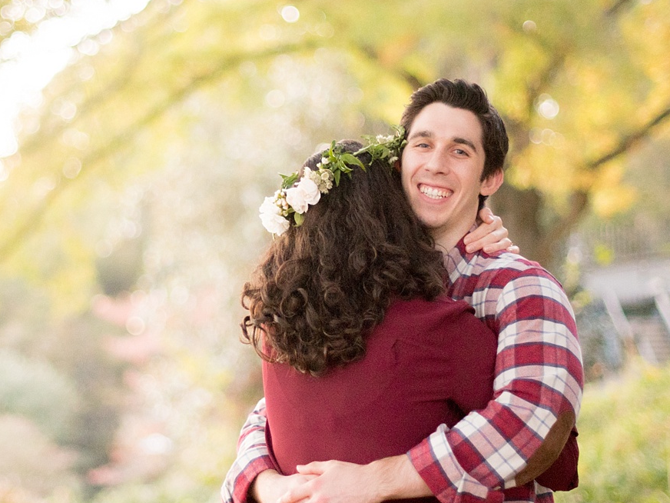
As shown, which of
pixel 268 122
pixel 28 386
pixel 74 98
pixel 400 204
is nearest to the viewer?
pixel 400 204

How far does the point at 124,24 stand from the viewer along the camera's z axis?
5.74 meters

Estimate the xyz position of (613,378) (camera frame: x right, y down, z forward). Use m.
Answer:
(3.12, 1.43, 10.48)

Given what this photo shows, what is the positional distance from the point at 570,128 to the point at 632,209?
841 cm

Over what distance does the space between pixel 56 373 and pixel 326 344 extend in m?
16.1

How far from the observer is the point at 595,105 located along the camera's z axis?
6.22m

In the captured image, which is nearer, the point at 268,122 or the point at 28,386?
the point at 268,122

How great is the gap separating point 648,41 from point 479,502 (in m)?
5.75

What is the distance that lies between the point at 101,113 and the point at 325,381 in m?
4.79

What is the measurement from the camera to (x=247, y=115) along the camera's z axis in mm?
10516

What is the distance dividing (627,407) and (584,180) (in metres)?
2.64

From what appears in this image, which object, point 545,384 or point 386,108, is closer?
point 545,384

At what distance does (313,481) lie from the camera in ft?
5.46

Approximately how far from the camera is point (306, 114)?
11.2 metres

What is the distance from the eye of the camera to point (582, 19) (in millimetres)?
4648

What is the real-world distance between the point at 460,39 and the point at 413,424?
11.2 feet

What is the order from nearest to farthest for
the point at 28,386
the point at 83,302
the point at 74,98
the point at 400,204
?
the point at 400,204 → the point at 74,98 → the point at 83,302 → the point at 28,386

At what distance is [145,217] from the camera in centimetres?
1799

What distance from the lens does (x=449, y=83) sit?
215cm

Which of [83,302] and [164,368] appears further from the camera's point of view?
[164,368]

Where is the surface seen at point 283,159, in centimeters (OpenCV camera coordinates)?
(-67, -117, 1147)

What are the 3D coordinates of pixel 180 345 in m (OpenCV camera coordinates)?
(-2.12, 1.29, 12.20)

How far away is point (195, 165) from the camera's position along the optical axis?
38.7 feet
